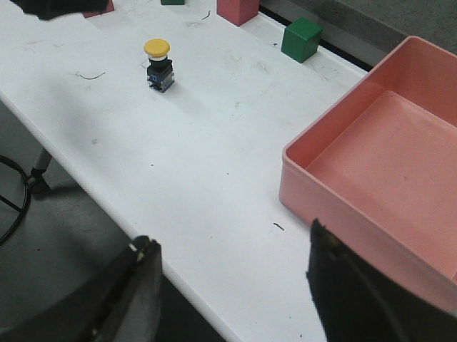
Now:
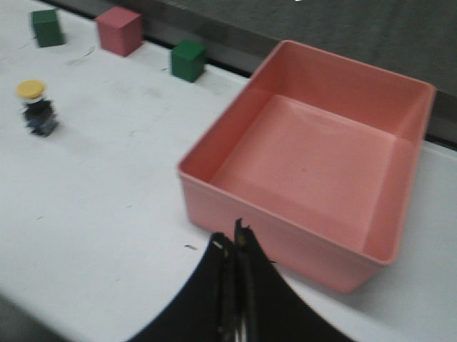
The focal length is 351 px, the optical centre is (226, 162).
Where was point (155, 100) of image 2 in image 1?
[262, 74]
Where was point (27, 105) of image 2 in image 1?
[150, 61]
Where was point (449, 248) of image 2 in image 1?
out of view
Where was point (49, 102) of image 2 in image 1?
[170, 61]
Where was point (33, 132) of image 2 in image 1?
[151, 86]
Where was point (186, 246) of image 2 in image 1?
[274, 223]
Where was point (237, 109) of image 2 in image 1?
[350, 102]
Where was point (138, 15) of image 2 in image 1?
out of view
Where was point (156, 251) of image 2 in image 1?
[246, 221]
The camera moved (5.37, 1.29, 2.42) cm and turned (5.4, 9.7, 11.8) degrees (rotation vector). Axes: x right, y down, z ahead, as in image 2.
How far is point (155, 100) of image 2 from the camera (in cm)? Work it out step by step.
In image 1: (262, 74)
Lens distortion: small
Corrected for the turn = (262, 74) rotated by (-5.4, -9.7, -11.8) degrees = (188, 109)
Shift in x = 188 − 155 = 33 px
Pixels from centre = 188 − 226 = -38 px
Depth = (focal length × move right − pixels from centre × move ahead) / shift = (351 × 5.37 − (-38) × 2.42) / 33 = (1884.87 − (-91.96)) / 33 = 1976.83 / 33 = 59.9 cm
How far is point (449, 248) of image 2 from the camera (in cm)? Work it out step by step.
In image 1: out of view, so can't triangulate
Depth ≈ 44.9 cm
